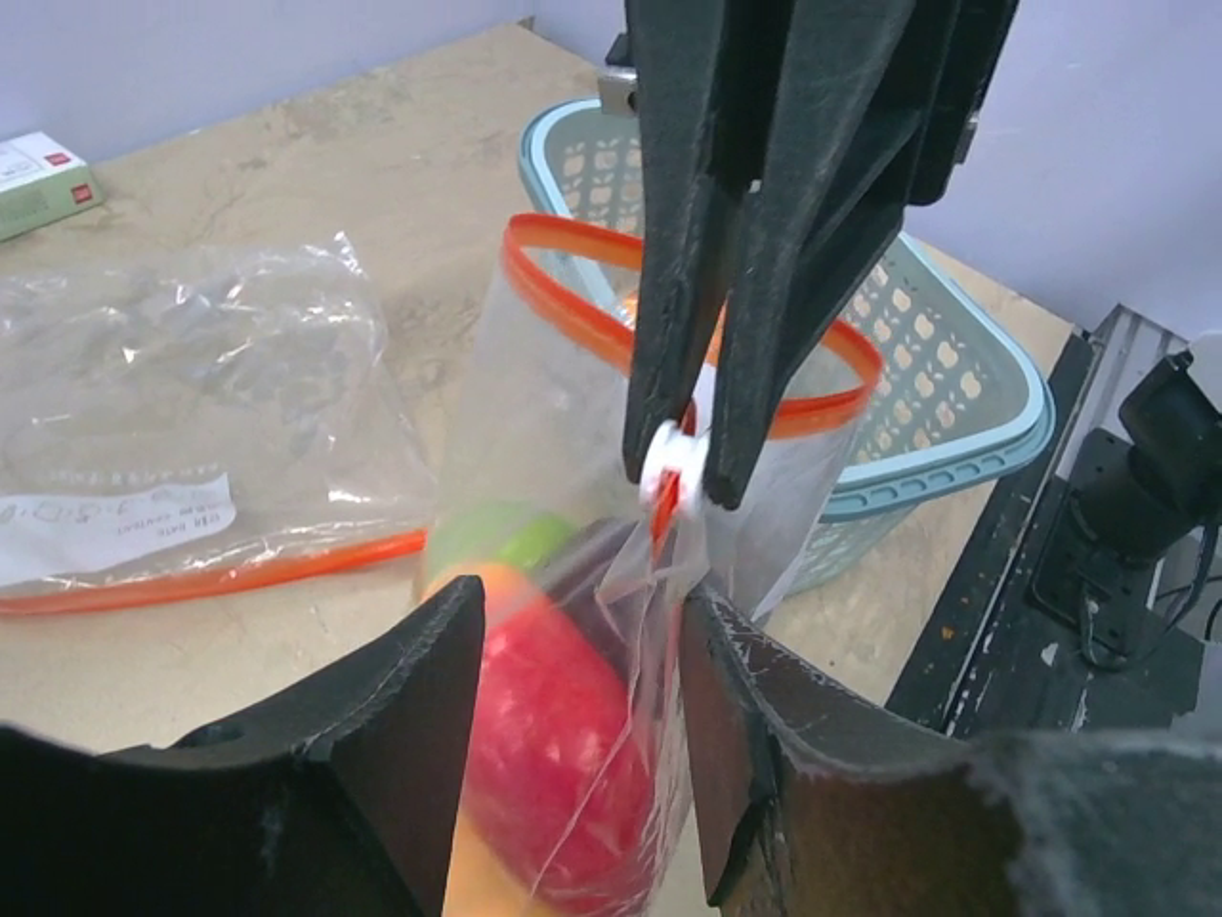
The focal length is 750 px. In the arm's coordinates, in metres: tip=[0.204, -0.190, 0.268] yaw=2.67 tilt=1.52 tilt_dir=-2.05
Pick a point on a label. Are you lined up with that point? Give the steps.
Label: at (52, 533)
Where the gripper would land if it went straight down: (513, 864)
Gap right in the picture ≈ -0.239 m
Gap up in the picture ≈ 0.130 m
Picture right, in the arm's axes = (cos(yaw), sin(yaw)) = (cos(2.67), sin(2.67)) = (-0.891, 0.454)
Picture up, in the arm's axes = (-sin(yaw), cos(yaw)) = (-0.454, -0.891)
Move = gap right × picture right + gap up × picture up = -0.239 × (-0.891, 0.454) + 0.130 × (-0.454, -0.891) = (0.154, -0.224) m
New position = tip + move = (0.204, -0.190) + (0.154, -0.224) = (0.358, -0.414) m
Length of the move = √(0.154² + (-0.224)²) = 0.272 m
Lined up (within 0.02 m)? 0.272 ≥ 0.02, so no
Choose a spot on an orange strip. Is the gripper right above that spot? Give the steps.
Orange strip: at (205, 583)
Where the gripper would land if it went straight down: (513, 864)
Gap right in the picture ≈ -0.172 m
Gap up in the picture ≈ 0.123 m
Picture right, in the arm's axes = (cos(yaw), sin(yaw)) = (cos(2.67), sin(2.67)) = (-0.891, 0.454)
Picture up, in the arm's axes = (-sin(yaw), cos(yaw)) = (-0.454, -0.891)
Move = gap right × picture right + gap up × picture up = -0.172 × (-0.891, 0.454) + 0.123 × (-0.454, -0.891) = (0.097, -0.188) m
New position = tip + move = (0.204, -0.190) + (0.097, -0.188) = (0.301, -0.378) m
Length of the move = √(0.097² + (-0.188)²) = 0.212 m
Lined up (within 0.02 m)? 0.212 ≥ 0.02, so no
